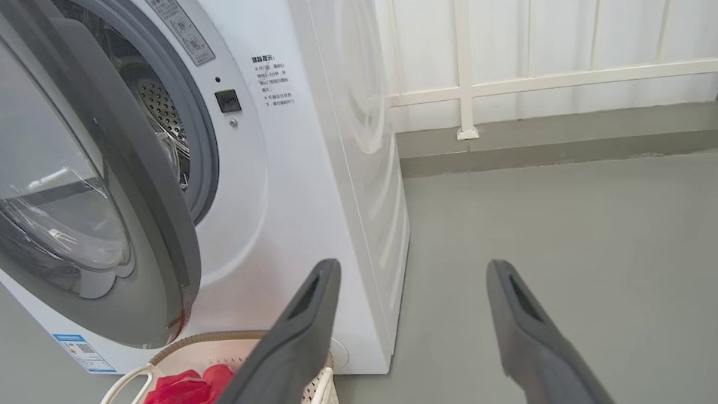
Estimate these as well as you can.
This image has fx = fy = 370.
- Depth of the spot at pixel column 593, row 234 from the viewer in centimeters?
= 83
- camera to the white railing at column 597, row 75 longer than camera to the drum at column 160, row 110? (Y/N)
= Y
- Does the door at column 146, row 189 appear closer to the camera than the spot at pixel column 534, row 154 in this picture? (Y/N)
= Y
